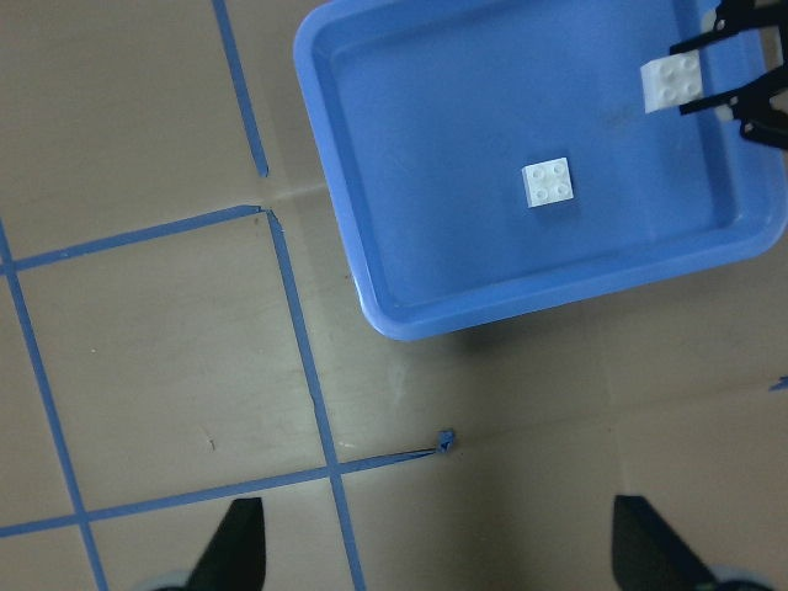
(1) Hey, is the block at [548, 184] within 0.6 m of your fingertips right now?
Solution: yes
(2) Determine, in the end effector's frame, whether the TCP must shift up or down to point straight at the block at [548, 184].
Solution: up
